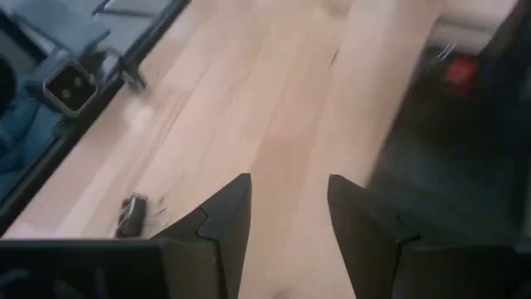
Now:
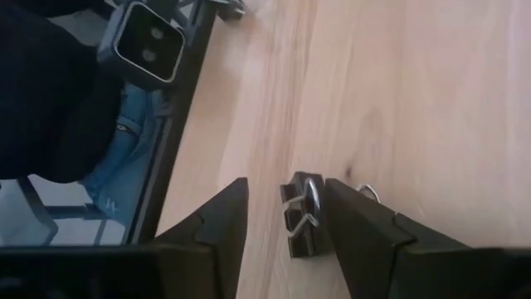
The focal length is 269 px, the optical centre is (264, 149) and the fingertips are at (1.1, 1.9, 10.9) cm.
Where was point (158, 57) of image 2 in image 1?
[72, 96]
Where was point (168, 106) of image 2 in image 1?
[65, 129]
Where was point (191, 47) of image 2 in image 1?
[100, 96]
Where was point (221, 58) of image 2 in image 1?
[120, 110]
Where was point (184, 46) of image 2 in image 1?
[95, 93]
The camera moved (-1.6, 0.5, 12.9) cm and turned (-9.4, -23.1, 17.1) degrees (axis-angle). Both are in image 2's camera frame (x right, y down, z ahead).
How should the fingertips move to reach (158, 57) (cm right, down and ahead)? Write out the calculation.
Match in image 1: (72, 96)
Lens distortion: small
Corrected for the turn = (72, 96) rotated by (9.4, 23.1, -17.1) degrees = (189, 99)
Disparity in y = 99 - 57 = 42 px
Pixels from centre = 99 - 149 = -50 px
Depth = (focal length * move down - pixels from centre * move ahead) / disparity = (269 * 0.5 - (-50) * 12.9) / 42 = (134.5 - (-645)) / 42 = 779.5 / 42 = 18.6 cm
Right of the camera = (x - centre x) * depth / focal length = (158 - 264) * 18.6 / 269 = -7.3 cm
Down from the camera = (y - centre y) * depth / focal length = (57 - 149) * 18.6 / 269 = -6.4 cm
Offset = (right, down, depth) - fingertips = (-7.3, -6.4, 18.6) - (1.1, 1.9, 10.9) = (-8.4, -8.3, 7.7) cm
Between the fingers? no
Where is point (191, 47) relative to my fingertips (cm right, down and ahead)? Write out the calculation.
Match in image 1: (100, 96)
Lens distortion: small
Corrected for the turn = (100, 96) rotated by (9.4, 23.1, -17.1) degrees = (208, 91)
Disparity in y = 91 - 47 = 44 px
Pixels from centre = 91 - 149 = -58 px
Depth = (focal length * move down - pixels from centre * move ahead) / disparity = (269 * 0.5 - (-58) * 12.9) / 44 = (134.5 - (-748.2)) / 44 = 882.7 / 44 = 20.1 cm
Right of the camera = (x - centre x) * depth / focal length = (191 - 264) * 20.1 / 269 = -5.5 cm
Down from the camera = (y - centre y) * depth / focal length = (47 - 149) * 20.1 / 269 = -7.6 cm
Offset = (right, down, depth) - fingertips = (-5.5, -7.6, 20.1) - (1.1, 1.9, 10.9) = (-6.6, -9.5, 9.2) cm
Between the fingers? no
